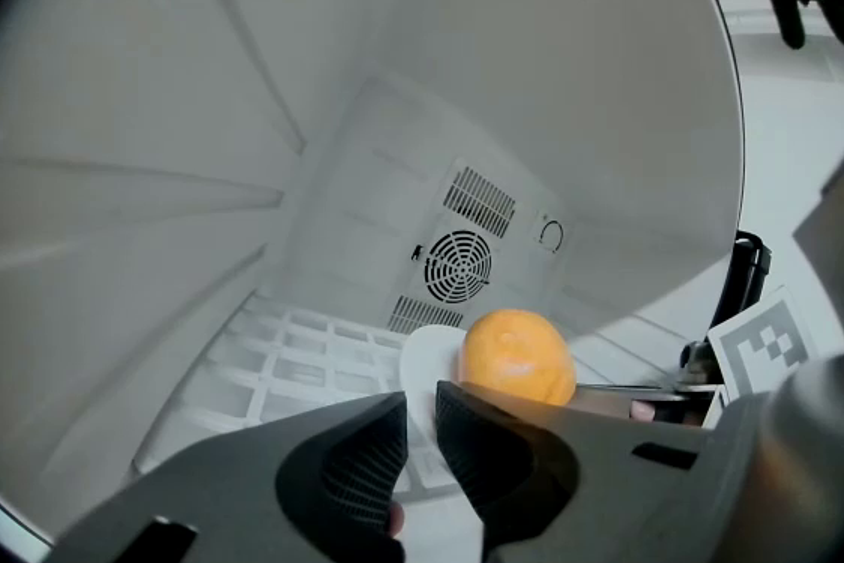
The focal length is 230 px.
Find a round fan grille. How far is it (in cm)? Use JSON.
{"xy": [458, 261], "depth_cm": 22.8}
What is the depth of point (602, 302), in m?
0.24
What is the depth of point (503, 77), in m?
0.13
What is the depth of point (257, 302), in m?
0.15
